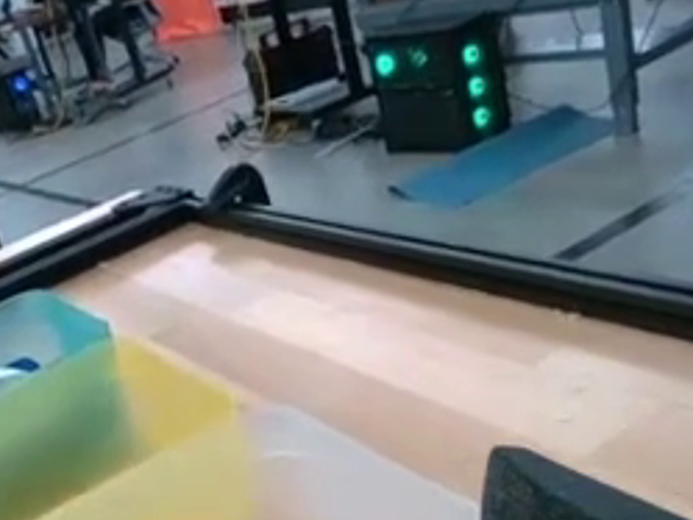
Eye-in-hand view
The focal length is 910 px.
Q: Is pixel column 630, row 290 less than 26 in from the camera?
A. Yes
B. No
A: A.
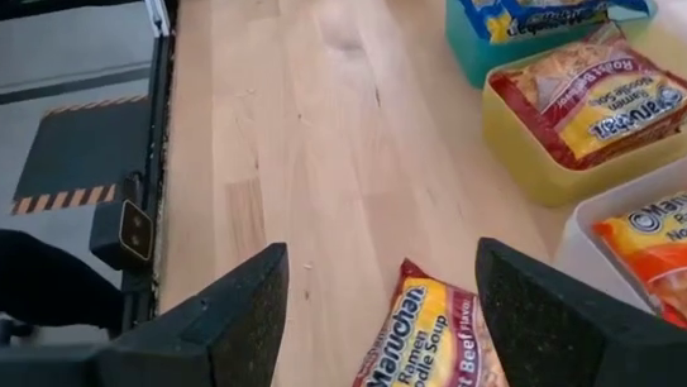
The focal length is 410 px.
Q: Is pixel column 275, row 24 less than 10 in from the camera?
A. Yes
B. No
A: B.
